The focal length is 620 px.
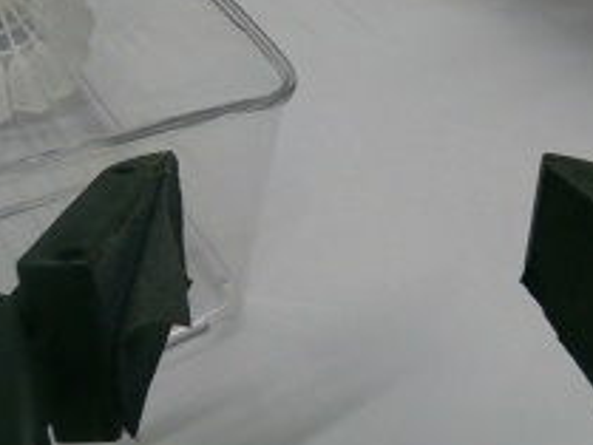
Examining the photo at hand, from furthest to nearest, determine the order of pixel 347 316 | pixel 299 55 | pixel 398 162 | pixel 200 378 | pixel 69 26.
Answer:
pixel 299 55 → pixel 398 162 → pixel 69 26 → pixel 347 316 → pixel 200 378

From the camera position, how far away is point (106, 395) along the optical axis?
7.7 cm

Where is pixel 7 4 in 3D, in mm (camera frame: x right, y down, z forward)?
(-104, -79, 228)

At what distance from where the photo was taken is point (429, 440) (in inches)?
6.23

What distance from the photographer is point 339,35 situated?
0.294m

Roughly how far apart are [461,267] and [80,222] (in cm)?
14.9

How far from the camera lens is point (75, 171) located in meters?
0.093

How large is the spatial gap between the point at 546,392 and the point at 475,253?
5.3 cm

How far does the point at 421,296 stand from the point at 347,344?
3.3 cm

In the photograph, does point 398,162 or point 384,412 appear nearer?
point 384,412

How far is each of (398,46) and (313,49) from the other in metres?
0.046

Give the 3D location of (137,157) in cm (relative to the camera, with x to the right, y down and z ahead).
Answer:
(-2.5, -1.0, 9.9)

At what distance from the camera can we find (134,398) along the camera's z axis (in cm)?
8.3

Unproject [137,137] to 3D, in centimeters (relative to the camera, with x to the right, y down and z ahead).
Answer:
(-2.5, -1.3, 9.7)

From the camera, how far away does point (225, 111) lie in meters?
0.115

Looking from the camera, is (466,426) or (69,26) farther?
(69,26)

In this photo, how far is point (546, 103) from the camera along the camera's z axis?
0.290 m

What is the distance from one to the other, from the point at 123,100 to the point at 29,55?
0.123 feet

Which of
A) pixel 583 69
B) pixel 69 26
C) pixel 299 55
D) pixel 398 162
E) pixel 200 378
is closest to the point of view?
pixel 200 378

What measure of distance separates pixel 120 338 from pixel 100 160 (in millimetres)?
30

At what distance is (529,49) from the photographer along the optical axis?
32.5 centimetres

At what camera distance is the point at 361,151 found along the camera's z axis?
237 millimetres
